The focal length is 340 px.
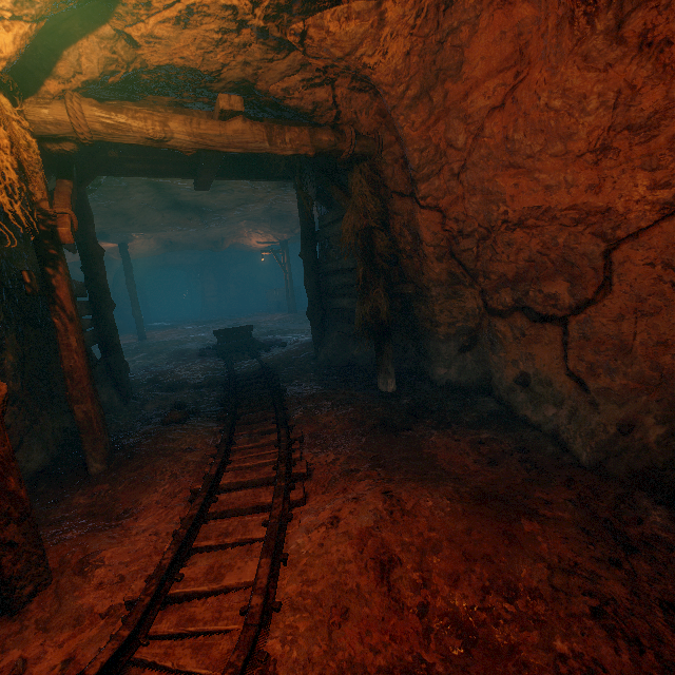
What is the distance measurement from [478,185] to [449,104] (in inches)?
38.4

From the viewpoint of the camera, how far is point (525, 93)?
3270mm

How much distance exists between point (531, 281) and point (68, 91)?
5.17 m

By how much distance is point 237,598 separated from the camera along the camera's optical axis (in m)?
2.16

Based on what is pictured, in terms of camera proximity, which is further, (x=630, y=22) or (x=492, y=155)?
(x=492, y=155)

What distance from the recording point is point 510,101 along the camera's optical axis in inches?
136

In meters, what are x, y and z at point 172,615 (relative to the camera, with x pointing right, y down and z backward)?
(-1.00, 1.68, -2.04)

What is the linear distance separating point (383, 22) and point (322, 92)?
1.21m

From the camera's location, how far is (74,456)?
4.55 metres

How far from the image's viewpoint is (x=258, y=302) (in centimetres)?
2895

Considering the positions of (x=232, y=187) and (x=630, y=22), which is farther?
(x=232, y=187)

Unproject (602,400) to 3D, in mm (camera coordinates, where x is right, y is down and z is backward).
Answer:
(2416, 572, -3074)

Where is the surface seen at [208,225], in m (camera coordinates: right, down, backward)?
(-5.16, -4.49, -13.48)

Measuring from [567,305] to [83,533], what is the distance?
5.05 meters

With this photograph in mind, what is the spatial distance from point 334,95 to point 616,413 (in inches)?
190

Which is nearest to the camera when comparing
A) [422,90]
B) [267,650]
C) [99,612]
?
[267,650]

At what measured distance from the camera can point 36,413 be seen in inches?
172

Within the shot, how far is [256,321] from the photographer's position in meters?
19.7

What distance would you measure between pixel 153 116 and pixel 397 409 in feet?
15.3

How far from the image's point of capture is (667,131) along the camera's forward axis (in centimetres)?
249

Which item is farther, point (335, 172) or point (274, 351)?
point (274, 351)

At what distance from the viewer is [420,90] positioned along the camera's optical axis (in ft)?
12.9

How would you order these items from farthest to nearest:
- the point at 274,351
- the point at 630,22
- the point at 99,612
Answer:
the point at 274,351 > the point at 630,22 > the point at 99,612
